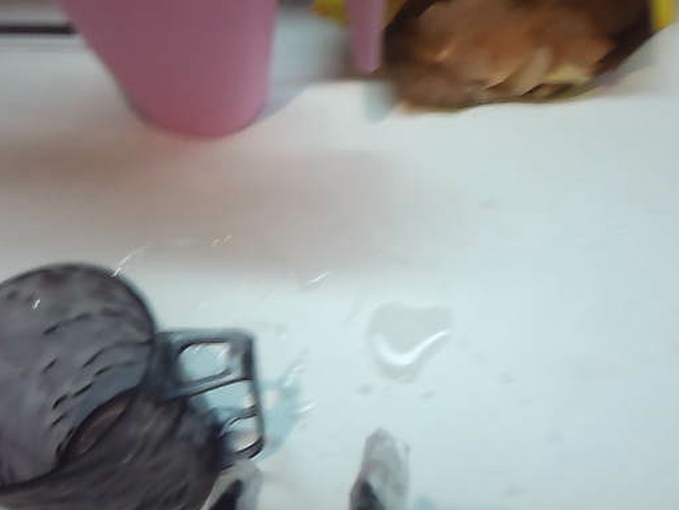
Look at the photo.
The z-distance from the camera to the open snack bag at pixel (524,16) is 37.4 cm.
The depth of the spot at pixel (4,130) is 41.2 cm.
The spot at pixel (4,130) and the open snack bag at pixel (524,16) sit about 34.4 cm from each other.
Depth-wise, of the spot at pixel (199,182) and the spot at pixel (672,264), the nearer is the spot at pixel (672,264).
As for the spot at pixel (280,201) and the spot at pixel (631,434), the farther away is the spot at pixel (280,201).
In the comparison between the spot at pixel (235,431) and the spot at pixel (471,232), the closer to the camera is the spot at pixel (235,431).
